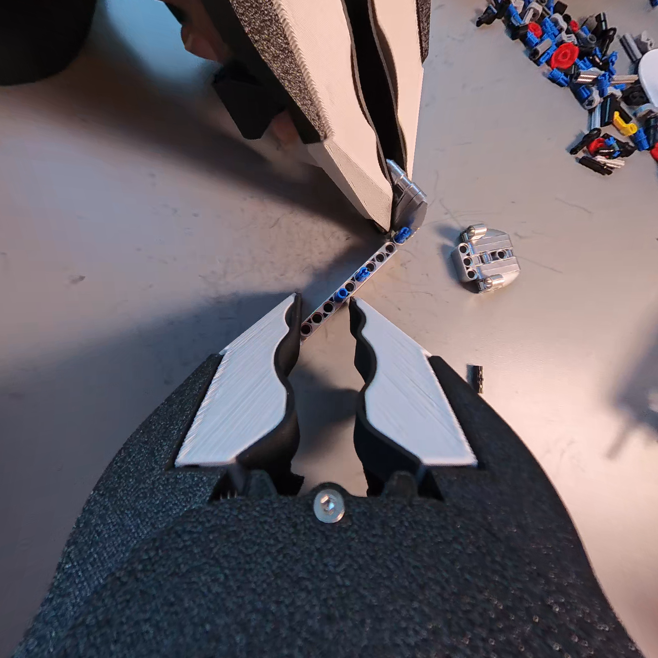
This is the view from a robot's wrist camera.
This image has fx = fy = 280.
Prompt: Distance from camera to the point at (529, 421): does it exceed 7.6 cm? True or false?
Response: True.

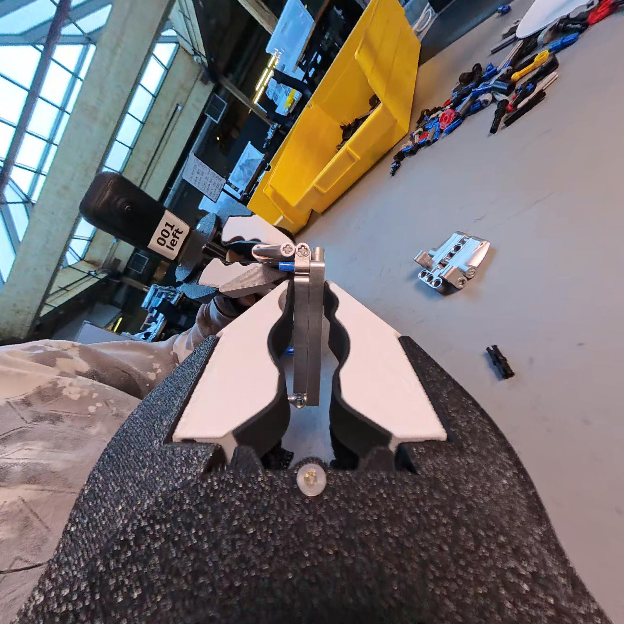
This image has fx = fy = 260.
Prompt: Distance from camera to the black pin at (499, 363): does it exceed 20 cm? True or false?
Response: False.

